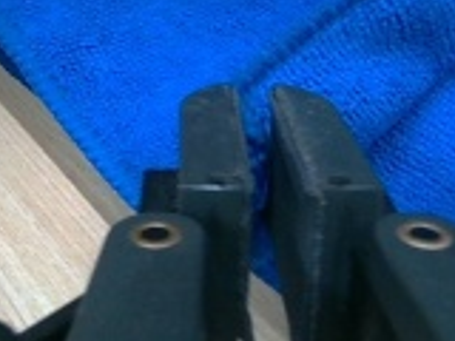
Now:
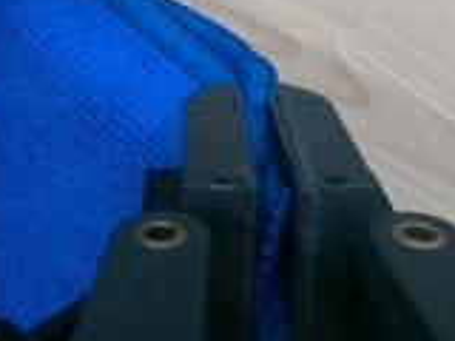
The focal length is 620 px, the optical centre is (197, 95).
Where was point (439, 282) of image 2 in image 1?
on the gripper
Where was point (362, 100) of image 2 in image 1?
out of view
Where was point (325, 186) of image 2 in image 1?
on the gripper
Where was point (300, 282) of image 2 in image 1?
on the gripper
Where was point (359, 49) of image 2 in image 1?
out of view
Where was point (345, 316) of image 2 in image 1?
on the gripper
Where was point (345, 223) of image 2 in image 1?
on the gripper
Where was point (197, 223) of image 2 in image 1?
on the gripper
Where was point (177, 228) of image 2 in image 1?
on the gripper
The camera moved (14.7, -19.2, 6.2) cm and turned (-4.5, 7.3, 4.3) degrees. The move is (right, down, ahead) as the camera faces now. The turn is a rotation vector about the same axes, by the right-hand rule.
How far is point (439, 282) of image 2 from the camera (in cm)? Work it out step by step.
In image 1: it moves with the camera, so can't triangulate
Depth by eye ≈ 6.0 cm
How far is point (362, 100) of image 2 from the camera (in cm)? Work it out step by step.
In image 1: out of view, so can't triangulate
Depth by eye ≈ 17.1 cm
